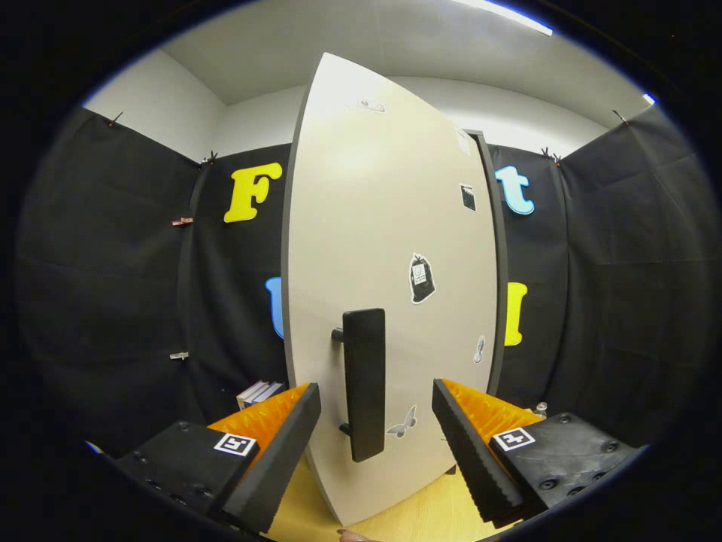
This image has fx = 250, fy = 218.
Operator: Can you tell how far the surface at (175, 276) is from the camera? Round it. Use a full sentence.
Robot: Measured from the camera, the surface at (175, 276) is 35 in away.
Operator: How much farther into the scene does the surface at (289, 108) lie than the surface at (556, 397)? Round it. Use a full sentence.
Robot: The additional distance from the camera to the surface at (289, 108), beyond the surface at (556, 397), is 15 in.
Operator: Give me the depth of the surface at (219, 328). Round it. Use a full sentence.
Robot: The camera sees the surface at (219, 328) at a depth of 35 in.
